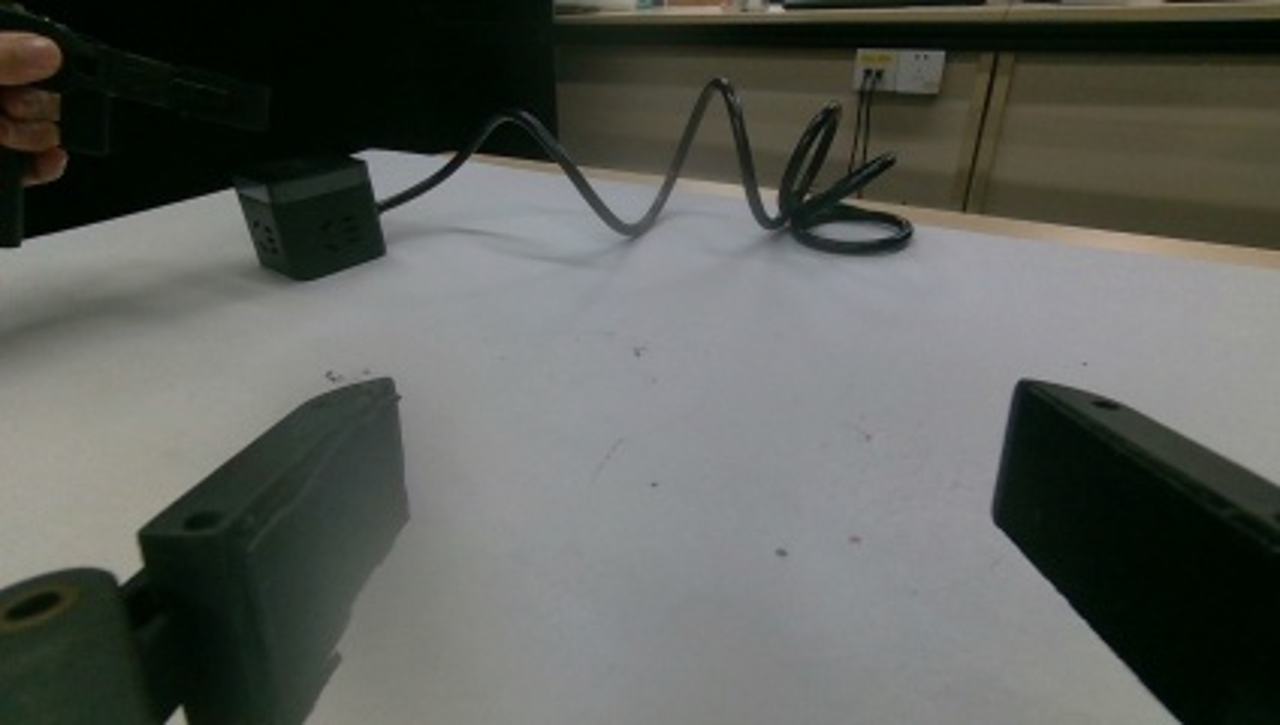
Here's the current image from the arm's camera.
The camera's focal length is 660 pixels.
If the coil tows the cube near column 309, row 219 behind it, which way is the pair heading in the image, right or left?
Right

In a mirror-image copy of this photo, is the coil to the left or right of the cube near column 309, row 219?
Left

